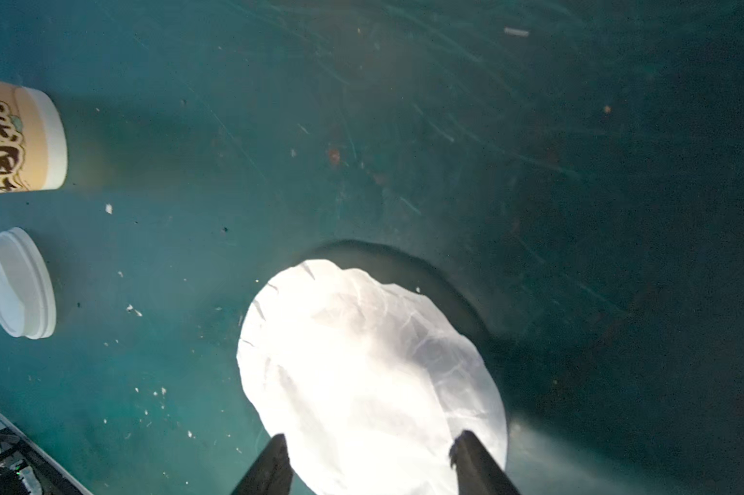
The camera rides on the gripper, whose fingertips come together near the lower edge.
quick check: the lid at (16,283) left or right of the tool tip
left
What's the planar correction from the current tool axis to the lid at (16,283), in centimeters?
left: 26.9 and down: 2.6
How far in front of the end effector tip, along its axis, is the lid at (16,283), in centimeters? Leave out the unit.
15.7
